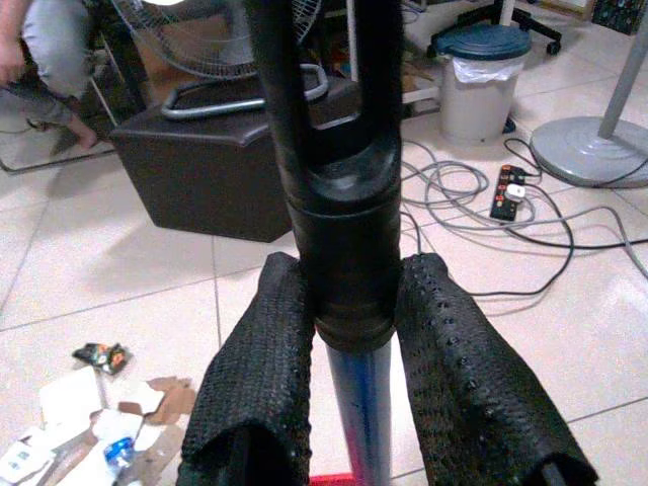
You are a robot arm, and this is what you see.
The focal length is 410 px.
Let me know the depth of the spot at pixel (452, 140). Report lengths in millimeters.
1293 millimeters.

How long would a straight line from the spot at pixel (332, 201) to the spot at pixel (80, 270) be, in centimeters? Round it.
118 centimeters.

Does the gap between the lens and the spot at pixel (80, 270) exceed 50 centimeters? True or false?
True.

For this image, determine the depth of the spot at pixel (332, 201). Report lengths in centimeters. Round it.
7 centimeters.

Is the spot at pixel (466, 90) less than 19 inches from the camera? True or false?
False.

